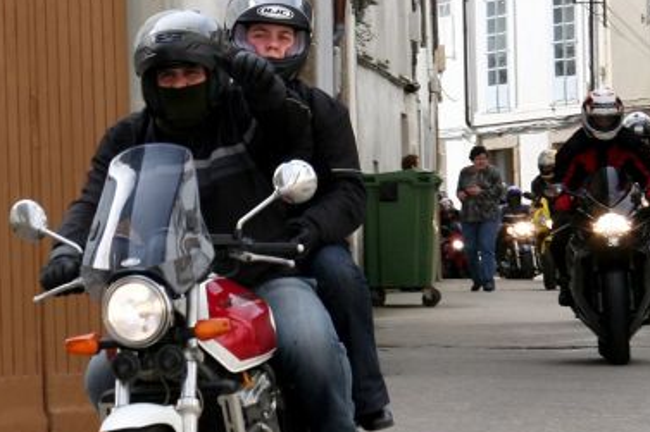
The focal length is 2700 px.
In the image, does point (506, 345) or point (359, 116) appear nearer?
point (506, 345)

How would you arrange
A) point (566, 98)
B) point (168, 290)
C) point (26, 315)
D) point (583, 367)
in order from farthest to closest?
point (566, 98) > point (583, 367) > point (26, 315) > point (168, 290)

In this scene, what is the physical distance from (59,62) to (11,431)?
5.76ft

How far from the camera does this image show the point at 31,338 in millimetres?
12501

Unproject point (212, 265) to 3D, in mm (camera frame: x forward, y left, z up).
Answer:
(7177, 297, -133)

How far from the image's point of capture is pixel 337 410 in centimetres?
745

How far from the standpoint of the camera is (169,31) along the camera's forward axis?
23.8 feet

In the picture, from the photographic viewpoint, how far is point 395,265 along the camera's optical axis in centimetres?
2752

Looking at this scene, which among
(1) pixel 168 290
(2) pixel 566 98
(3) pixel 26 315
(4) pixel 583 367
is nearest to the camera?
(1) pixel 168 290

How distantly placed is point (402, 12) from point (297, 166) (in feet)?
107

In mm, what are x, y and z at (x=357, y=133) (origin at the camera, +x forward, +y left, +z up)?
(31970, -388, 978)

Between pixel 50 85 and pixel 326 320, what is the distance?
5489 millimetres

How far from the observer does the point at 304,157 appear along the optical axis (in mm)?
7702

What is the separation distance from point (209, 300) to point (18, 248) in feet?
18.1

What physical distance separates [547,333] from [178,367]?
14.5 metres

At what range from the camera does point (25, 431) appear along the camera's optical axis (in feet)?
40.6

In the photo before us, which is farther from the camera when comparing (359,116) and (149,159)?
(359,116)

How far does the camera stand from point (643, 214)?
17247 mm

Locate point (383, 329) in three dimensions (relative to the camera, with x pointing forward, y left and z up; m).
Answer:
(22.01, -0.48, -0.93)

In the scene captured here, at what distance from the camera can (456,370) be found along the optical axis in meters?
16.6

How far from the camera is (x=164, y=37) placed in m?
7.25

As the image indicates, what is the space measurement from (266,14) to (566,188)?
994 centimetres

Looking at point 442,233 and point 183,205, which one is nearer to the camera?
point 183,205
